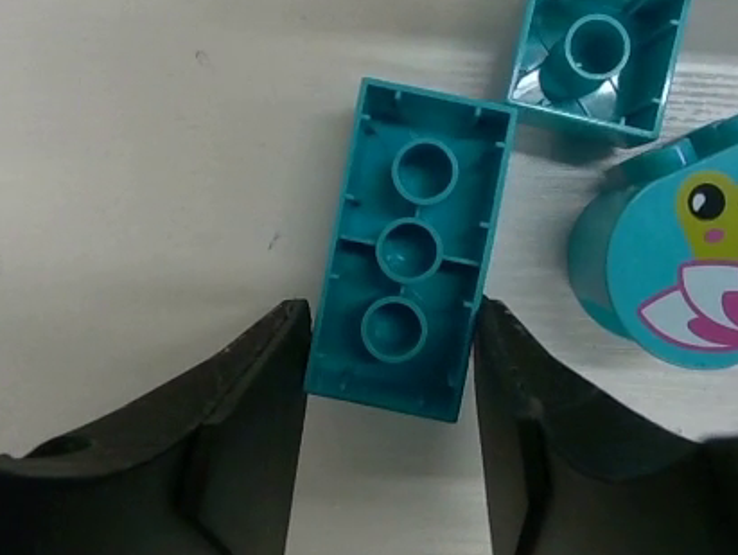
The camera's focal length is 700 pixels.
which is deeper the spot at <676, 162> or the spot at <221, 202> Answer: Looks like the spot at <221, 202>.
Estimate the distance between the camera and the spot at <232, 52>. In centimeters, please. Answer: 15.8 cm from the camera.
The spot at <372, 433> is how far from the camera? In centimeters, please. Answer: Around 16.2 cm.
